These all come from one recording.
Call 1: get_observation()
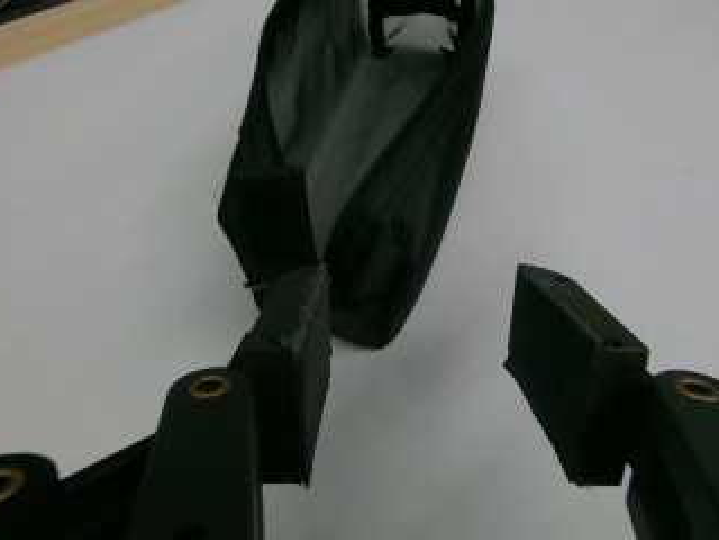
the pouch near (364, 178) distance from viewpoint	14 cm
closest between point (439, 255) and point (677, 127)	point (439, 255)
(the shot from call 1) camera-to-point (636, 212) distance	22 cm
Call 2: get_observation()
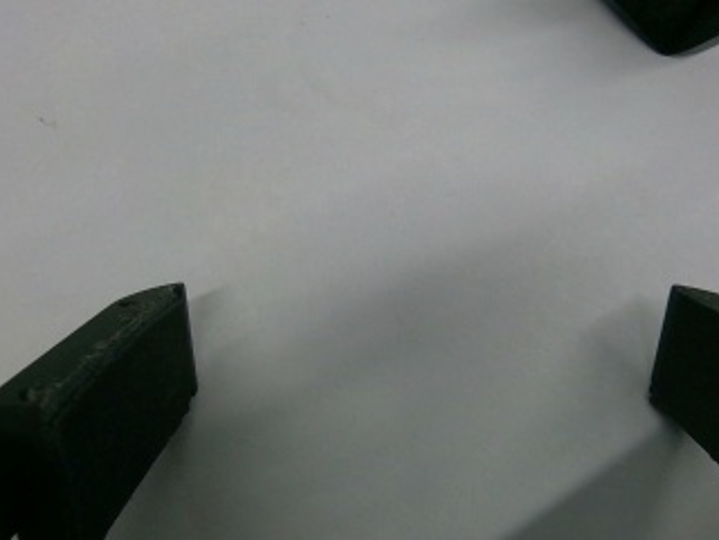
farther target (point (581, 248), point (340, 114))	point (340, 114)
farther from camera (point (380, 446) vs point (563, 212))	point (563, 212)
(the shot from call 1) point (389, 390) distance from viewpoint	18 cm
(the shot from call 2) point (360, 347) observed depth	10 cm
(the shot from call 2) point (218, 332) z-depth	11 cm
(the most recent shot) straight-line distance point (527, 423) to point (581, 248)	4 cm
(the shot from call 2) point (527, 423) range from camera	9 cm
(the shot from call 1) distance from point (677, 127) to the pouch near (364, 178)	21 cm
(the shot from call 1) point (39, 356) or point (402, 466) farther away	point (39, 356)
